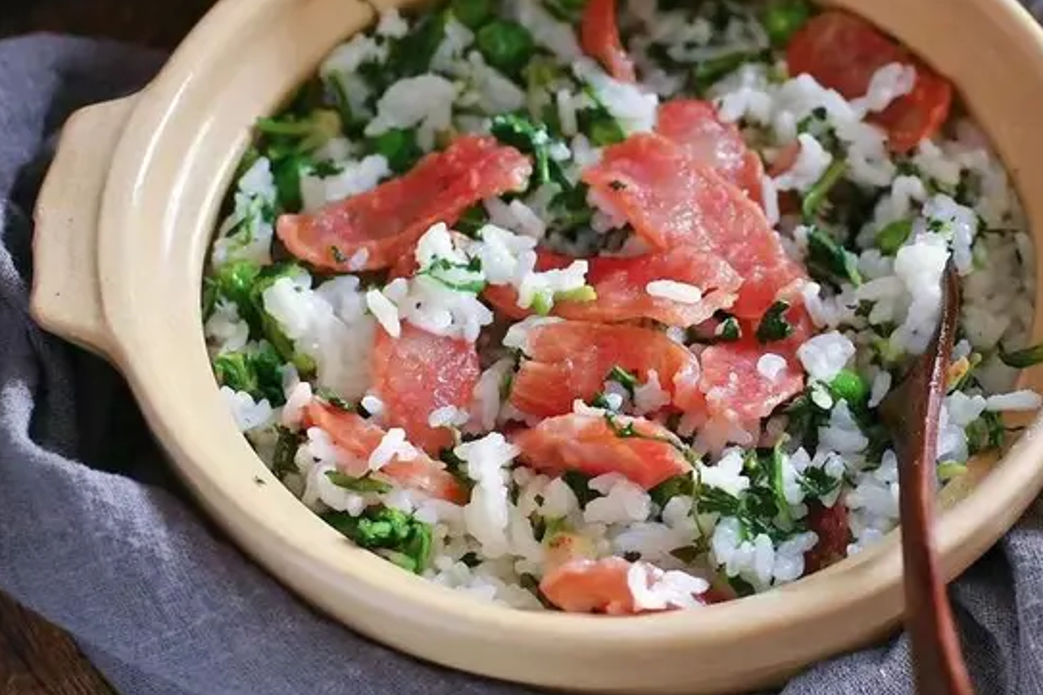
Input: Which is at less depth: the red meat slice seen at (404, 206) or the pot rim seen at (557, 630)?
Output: the pot rim
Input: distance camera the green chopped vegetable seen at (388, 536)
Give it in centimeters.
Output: Approximately 45.1 cm.
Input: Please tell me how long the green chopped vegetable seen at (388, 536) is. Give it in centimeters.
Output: 2.0 cm.
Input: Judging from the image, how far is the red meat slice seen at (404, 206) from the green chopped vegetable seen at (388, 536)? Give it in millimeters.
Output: That's roughly 80 mm.
